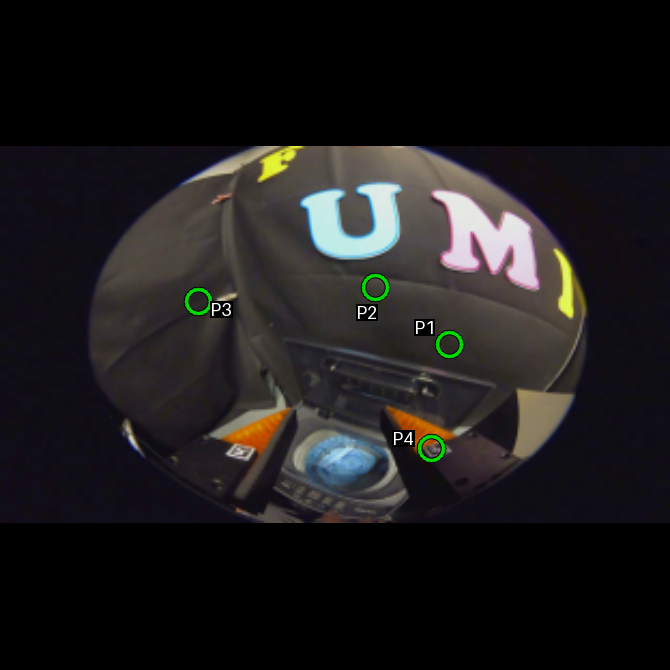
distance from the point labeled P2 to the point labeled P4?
19.7 in
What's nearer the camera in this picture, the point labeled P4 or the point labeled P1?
the point labeled P4
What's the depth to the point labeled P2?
19.4 in
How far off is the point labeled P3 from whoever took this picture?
22.0 in
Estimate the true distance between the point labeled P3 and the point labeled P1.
40.4 in
